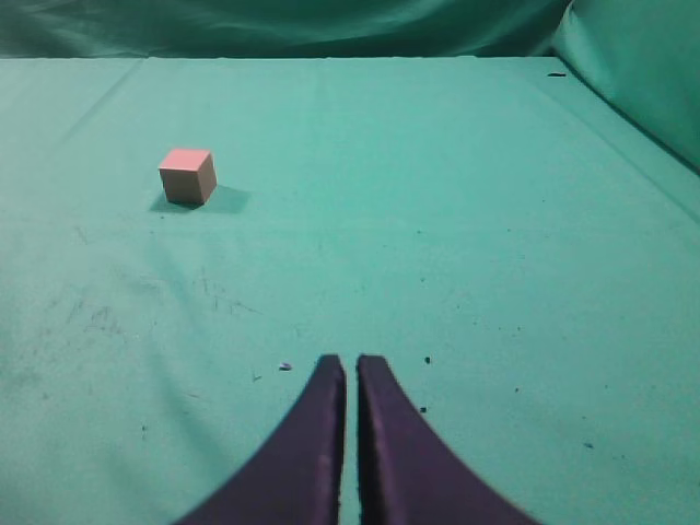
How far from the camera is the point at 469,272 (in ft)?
1.149

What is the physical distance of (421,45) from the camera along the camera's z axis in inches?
27.73

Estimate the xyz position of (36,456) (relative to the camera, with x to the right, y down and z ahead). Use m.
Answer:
(-0.149, 0.101, 0.254)

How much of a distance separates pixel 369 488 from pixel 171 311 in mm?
266

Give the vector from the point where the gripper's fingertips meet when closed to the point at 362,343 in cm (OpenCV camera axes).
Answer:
(0.7, 3.2, 18.3)

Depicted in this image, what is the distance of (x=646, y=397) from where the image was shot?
0.272m

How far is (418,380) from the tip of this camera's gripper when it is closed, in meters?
0.173

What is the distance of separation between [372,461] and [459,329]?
9.25 inches

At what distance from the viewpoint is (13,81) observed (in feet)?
2.110

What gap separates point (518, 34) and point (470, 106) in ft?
0.668

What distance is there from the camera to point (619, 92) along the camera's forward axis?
541mm

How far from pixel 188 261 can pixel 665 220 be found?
13.38 inches

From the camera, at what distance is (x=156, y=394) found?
0.923 ft

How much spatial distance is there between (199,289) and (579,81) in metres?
0.480

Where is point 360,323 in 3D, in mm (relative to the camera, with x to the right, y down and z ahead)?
(5, 48, 318)

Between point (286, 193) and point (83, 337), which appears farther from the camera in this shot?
point (286, 193)

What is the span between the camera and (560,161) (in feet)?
1.520

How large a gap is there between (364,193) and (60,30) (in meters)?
0.542

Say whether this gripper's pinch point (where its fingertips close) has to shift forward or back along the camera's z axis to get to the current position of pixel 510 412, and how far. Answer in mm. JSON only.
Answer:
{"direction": "forward", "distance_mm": 147}

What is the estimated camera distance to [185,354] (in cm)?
30.2

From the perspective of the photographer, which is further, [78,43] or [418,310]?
[78,43]

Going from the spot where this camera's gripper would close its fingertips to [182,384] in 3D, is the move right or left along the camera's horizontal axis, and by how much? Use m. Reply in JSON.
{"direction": "left", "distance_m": 0.089}

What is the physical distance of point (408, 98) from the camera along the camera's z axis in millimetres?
574

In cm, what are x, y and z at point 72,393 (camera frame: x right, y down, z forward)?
(-14.6, 7.9, 28.3)

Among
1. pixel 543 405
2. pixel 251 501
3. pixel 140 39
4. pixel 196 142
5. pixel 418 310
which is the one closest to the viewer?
pixel 251 501

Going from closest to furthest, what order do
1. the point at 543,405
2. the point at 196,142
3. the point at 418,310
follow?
the point at 543,405 → the point at 418,310 → the point at 196,142
